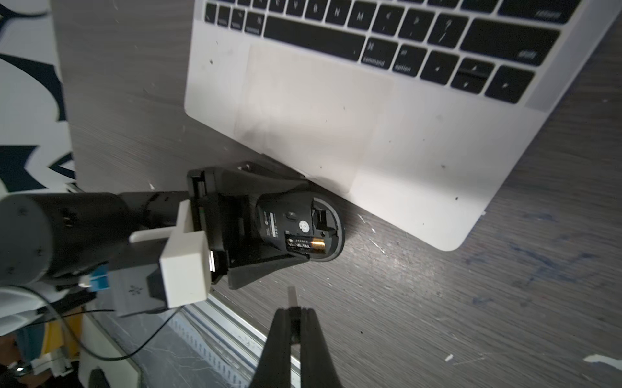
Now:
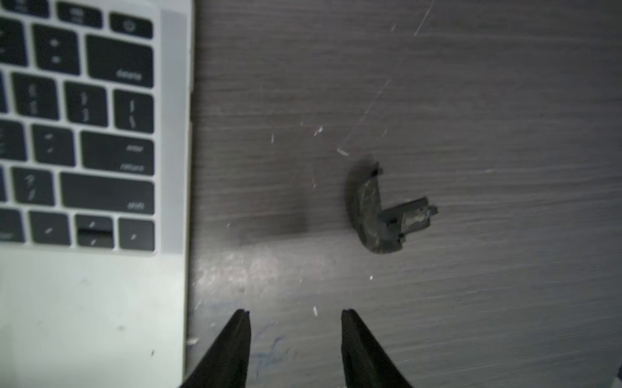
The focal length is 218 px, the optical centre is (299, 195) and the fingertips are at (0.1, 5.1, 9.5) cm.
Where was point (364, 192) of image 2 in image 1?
out of view
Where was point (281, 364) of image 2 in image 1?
[569, 286]
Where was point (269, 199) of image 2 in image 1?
out of view
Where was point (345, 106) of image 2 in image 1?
out of view
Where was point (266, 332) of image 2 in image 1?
[574, 240]
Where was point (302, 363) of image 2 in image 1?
[601, 301]
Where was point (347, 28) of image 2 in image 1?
out of view
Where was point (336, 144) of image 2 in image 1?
out of view
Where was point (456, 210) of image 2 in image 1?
out of view
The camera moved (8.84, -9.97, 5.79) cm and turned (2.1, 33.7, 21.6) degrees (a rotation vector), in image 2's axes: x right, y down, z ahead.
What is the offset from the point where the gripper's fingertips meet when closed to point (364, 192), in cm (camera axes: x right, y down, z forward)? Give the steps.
Same point in image 1: out of view, so can't triangulate
Depth: about 12.9 cm
Right of the camera = (x - centre x) * depth / focal length = (364 - 299) * 12.9 / 218 = 3.8 cm
Down from the camera = (y - centre y) * depth / focal length = (192 - 195) * 12.9 / 218 = -0.2 cm
From the fingertips = (right, down, depth) - fingertips = (3.8, -0.2, 12.9) - (0.1, 5.1, 9.5) = (3.7, -5.3, 3.4) cm
Between the fingers? no
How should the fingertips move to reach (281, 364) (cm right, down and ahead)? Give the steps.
Same point in image 1: (569, 286)
Lens distortion: small
Without the rotation = (569, 286) rotated by (-2.1, -33.7, -21.6) degrees = (379, 211)
Parallax in y = 211 - 364 = -153 px
Pixels from centre = 211 - 195 = 16 px
Depth = (focal length * move down - pixels from centre * move ahead) / parallax = (218 * (-9.97) - 16 * 5.79) / (-153) = (-2173.46 - 92.64) / (-153) = -2266.1 / (-153) = 14.8 cm
Right of the camera: about -1.2 cm
Down from the camera: about 10.7 cm
From the fingertips = (right, down, depth) - fingertips = (-1.2, 10.7, 14.8) - (0.1, 5.1, 9.5) = (-1.3, 5.6, 5.3) cm
Between the fingers? no
